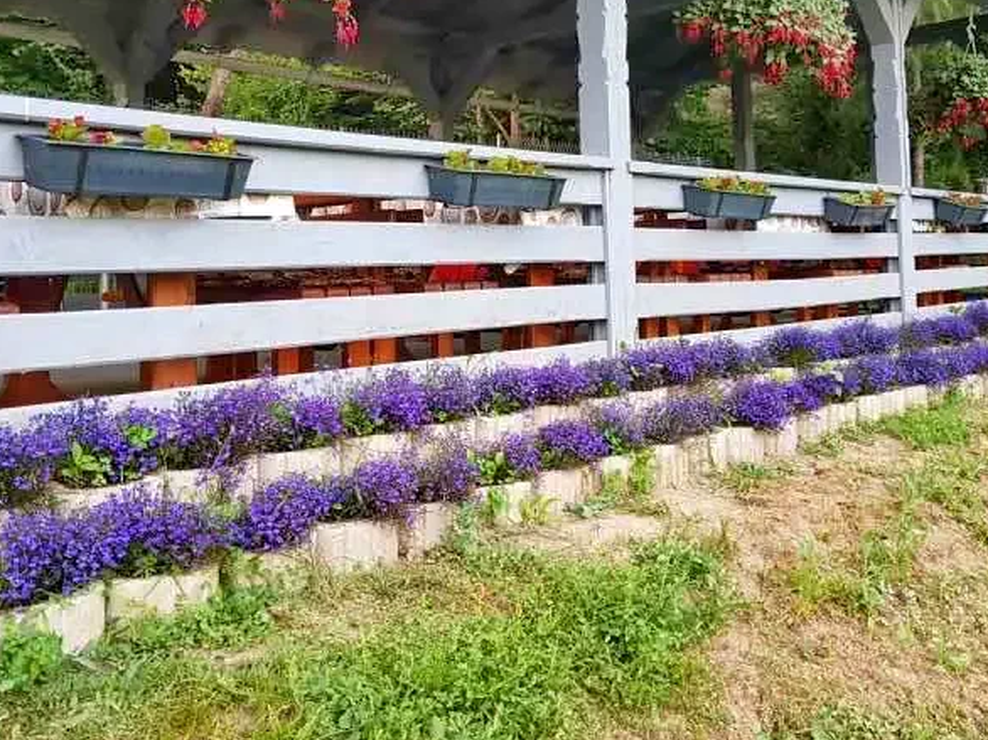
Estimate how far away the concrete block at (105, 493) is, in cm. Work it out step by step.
Edge pixels: (56, 500), (164, 484)
True size ≈ 25.9 cm
Size in pixels = √((164 − 56)² + (500 − 484)²) = 109 px
Focal length ≈ 960 px
Distance from the camera = focal length × true size ÷ size in pixels = 960 × 25.9 ÷ 109 = 228.1 cm
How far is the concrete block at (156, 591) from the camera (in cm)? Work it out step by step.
Edge pixels: (107, 602), (219, 586)
True size ≈ 25.8 cm
Size in pixels = √((219 − 107)² + (602 − 586)²) = 113 px
Distance from the camera = focal length × true size ÷ size in pixels = 960 × 25.8 ÷ 113 = 219.2 cm
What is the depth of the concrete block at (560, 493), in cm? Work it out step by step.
Edge pixels: (535, 491), (591, 491)
True size ≈ 18.5 cm
Size in pixels = 591 − 535 = 56 px
Distance from the camera = focal length × true size ÷ size in pixels = 960 × 18.5 ÷ 56 = 317.1 cm
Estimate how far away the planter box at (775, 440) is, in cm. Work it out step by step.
Edge pixels: (761, 448), (798, 437)
True size ≈ 15.9 cm
Size in pixels = √((798 − 761)² + (448 − 437)²) = 39 px
Distance from the camera = focal length × true size ÷ size in pixels = 960 × 15.9 ÷ 39 = 391.4 cm
